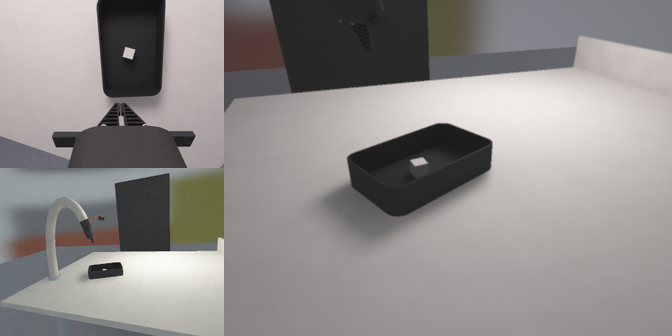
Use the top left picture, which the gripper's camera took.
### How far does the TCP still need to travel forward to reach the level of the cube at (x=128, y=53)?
Roughly 19 cm ahead of the tips.

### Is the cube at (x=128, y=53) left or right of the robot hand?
Right, judging by the image.

